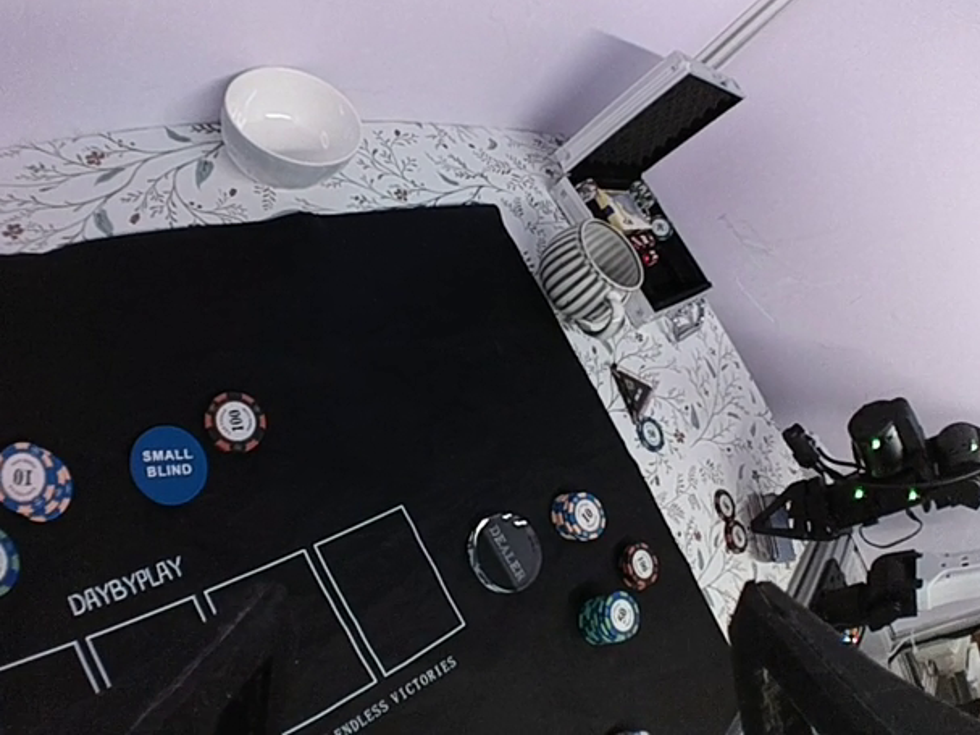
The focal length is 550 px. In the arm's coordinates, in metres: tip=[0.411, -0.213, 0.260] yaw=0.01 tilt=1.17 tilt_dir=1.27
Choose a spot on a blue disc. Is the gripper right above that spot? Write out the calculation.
Blue disc: at (167, 461)
Where the gripper would land: (256, 641)
Gap right in the picture ≈ -0.074 m
Gap up in the picture ≈ 0.093 m
Picture right, in the arm's axes = (cos(yaw), sin(yaw)) = (cos(0.01), sin(0.01)) = (1.000, 0.010)
Picture up, in the arm's axes = (-sin(yaw), cos(yaw)) = (-0.010, 1.000)
Move = gap right × picture right + gap up × picture up = -0.074 × (1.000, 0.010) + 0.093 × (-0.010, 1.000) = (-0.075, 0.092) m
New position = tip + move = (0.411, -0.213) + (-0.075, 0.092) = (0.336, -0.121) m
Distance to move = √((-0.075)² + 0.092²) = 0.119 m
Lined up (within 0.02 m)? 0.119 ≥ 0.02, so no
